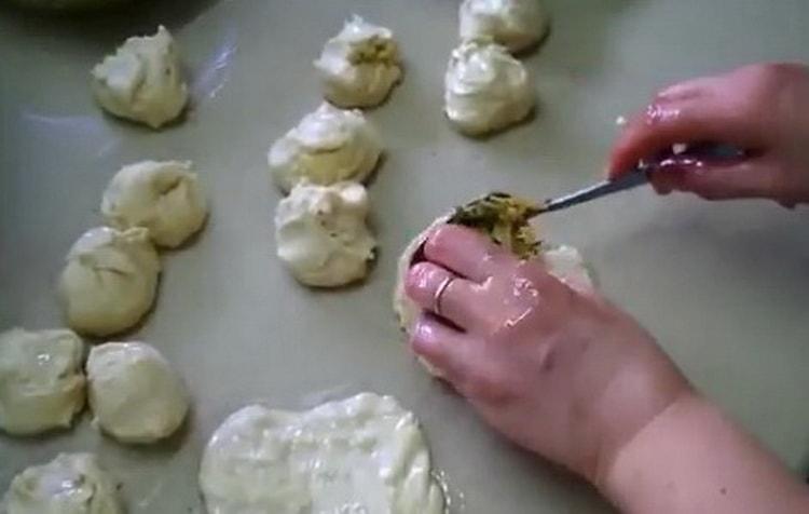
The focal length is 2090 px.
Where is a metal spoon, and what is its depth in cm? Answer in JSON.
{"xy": [644, 173], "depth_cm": 107.5}
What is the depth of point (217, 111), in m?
1.198
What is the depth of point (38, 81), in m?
1.233
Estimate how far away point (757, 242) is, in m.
1.117
